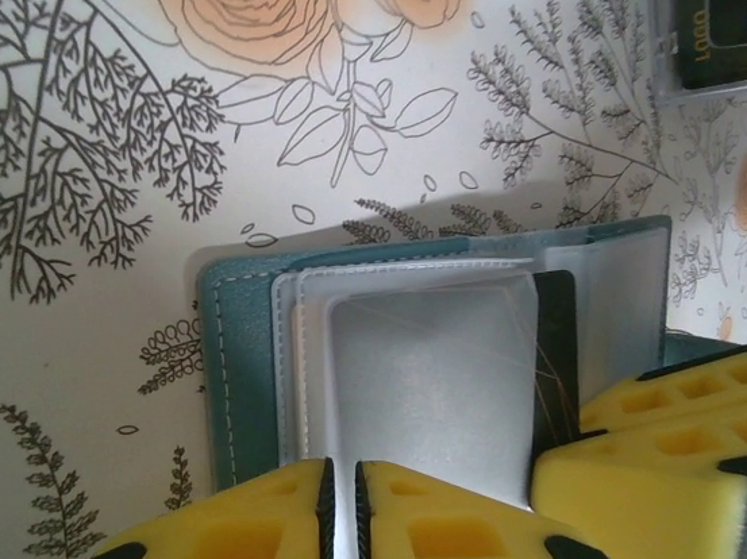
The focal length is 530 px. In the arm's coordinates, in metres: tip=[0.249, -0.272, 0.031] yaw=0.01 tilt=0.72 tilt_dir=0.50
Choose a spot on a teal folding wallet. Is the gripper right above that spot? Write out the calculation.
Teal folding wallet: at (237, 371)
Spot straight below the gripper: (324, 470)
Error right in the picture ≈ -0.013 m
Error up in the picture ≈ 0.020 m
Picture right, in the arm's axes = (cos(yaw), sin(yaw)) = (cos(0.01), sin(0.01)) = (1.000, 0.010)
Picture up, in the arm's axes = (-sin(yaw), cos(yaw)) = (-0.010, 1.000)
Move = error right × picture right + error up × picture up = -0.013 × (1.000, 0.010) + 0.020 × (-0.010, 1.000) = (-0.013, 0.020) m
Target = tip + move = (0.249, -0.272) + (-0.013, 0.020) = (0.236, -0.252) m
Length of the move = √((-0.013)² + 0.020²) = 0.024 m
Lined up (within 0.02 m)? 0.024 ≥ 0.02, so no
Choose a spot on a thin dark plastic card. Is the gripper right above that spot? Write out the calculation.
Thin dark plastic card: at (554, 344)
Spot straight below the gripper: (324, 470)
Error right in the picture ≈ 0.054 m
Error up in the picture ≈ 0.017 m
Picture right, in the arm's axes = (cos(yaw), sin(yaw)) = (cos(0.01), sin(0.01)) = (1.000, 0.010)
Picture up, in the arm's axes = (-sin(yaw), cos(yaw)) = (-0.010, 1.000)
Move = error right × picture right + error up × picture up = 0.054 × (1.000, 0.010) + 0.017 × (-0.010, 1.000) = (0.054, 0.018) m
Target = tip + move = (0.249, -0.272) + (0.054, 0.018) = (0.303, -0.254) m
Length of the move = √(0.054² + 0.018²) = 0.057 m
Lined up (within 0.02 m)? 0.057 ≥ 0.02, so no
